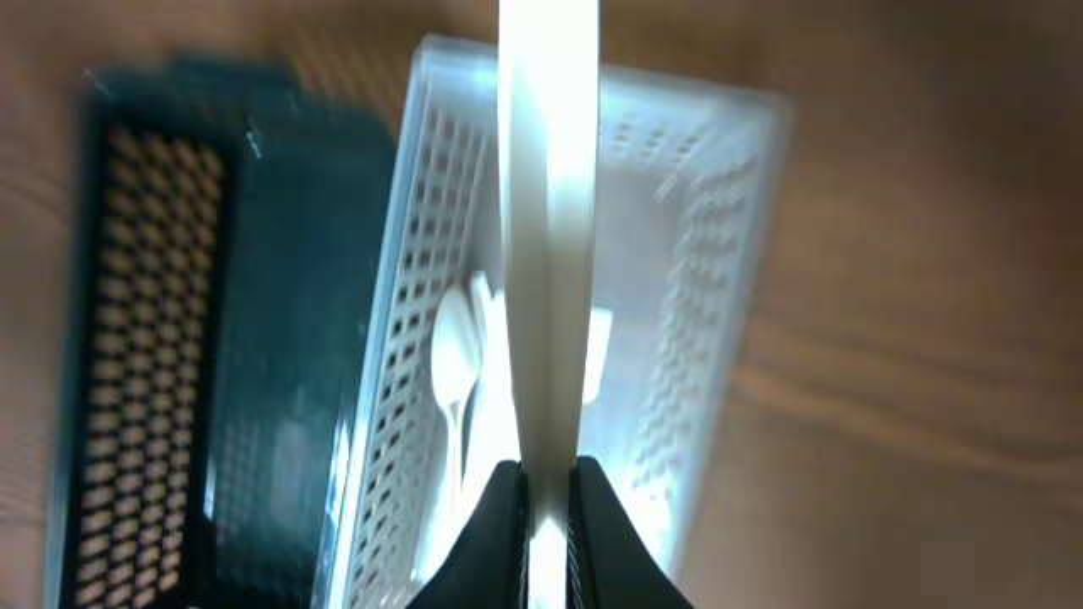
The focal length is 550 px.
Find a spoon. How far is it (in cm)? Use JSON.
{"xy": [457, 349], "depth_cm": 27.9}
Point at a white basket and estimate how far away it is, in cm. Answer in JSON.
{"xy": [689, 134], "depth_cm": 19.9}
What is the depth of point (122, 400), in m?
0.245
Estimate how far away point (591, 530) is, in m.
0.066
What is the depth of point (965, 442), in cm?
26.8
